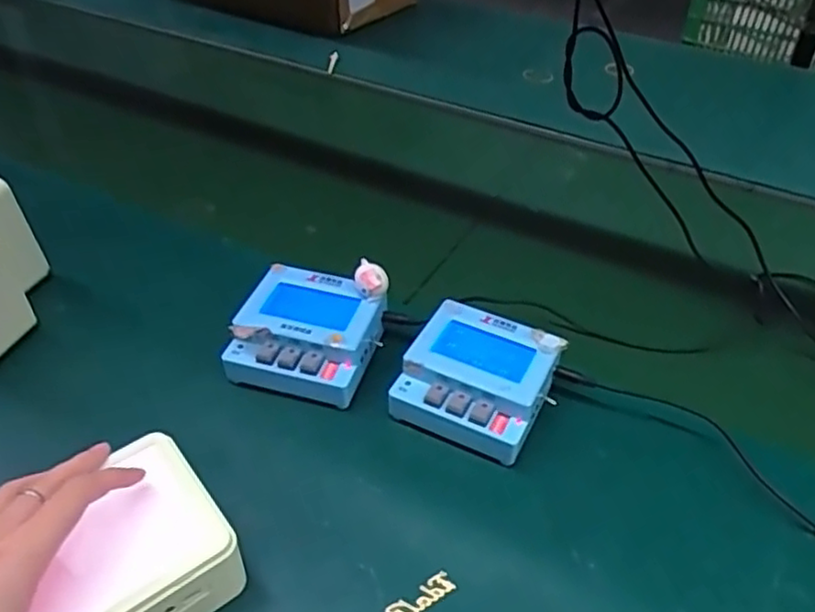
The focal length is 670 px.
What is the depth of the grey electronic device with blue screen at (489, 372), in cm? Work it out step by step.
Opposite edges: (406, 349), (542, 407)
Actual size ≈ 11.0 cm
Size in pixels = √((542 − 406)² + (407 − 349)²) = 148 px
Distance from the camera = focal length × actual size / size in pixels = 670 × 11.0 / 148 = 49.8 cm
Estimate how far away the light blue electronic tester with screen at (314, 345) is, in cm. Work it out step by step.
Opposite edges: (237, 311), (378, 345)
Actual size ≈ 11.5 cm
Size in pixels = √((378 − 237)² + (345 − 311)²) = 145 px
Distance from the camera = focal length × actual size / size in pixels = 670 × 11.5 / 145 = 53.1 cm
